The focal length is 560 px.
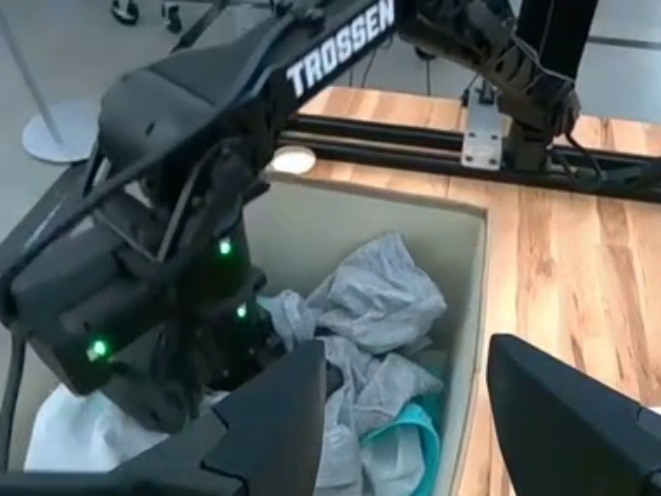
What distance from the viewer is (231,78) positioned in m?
0.298

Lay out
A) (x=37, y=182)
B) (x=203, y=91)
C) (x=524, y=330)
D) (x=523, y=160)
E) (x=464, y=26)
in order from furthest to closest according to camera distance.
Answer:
(x=37, y=182), (x=523, y=160), (x=524, y=330), (x=464, y=26), (x=203, y=91)

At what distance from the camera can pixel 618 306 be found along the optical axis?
1.955 ft

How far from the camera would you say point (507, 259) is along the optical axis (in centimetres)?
65.0

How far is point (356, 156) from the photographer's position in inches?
30.54

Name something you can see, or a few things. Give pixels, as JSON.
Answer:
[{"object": "box", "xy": [406, 356]}]

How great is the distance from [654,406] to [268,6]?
2750 millimetres

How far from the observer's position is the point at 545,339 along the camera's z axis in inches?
22.43

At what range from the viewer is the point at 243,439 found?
65 millimetres

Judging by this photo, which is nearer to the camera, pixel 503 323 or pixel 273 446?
pixel 273 446

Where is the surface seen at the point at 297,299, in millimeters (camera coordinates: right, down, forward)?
(-24, 39, 424)

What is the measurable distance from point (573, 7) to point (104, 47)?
2.329 metres

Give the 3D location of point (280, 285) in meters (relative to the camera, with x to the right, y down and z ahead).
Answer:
(-0.044, 0.034, 0.508)

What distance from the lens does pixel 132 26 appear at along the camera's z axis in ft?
9.325

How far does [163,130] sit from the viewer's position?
27.7cm

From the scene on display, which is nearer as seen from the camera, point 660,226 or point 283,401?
point 283,401

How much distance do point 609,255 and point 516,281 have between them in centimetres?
12.6

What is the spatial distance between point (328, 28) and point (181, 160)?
0.395 ft
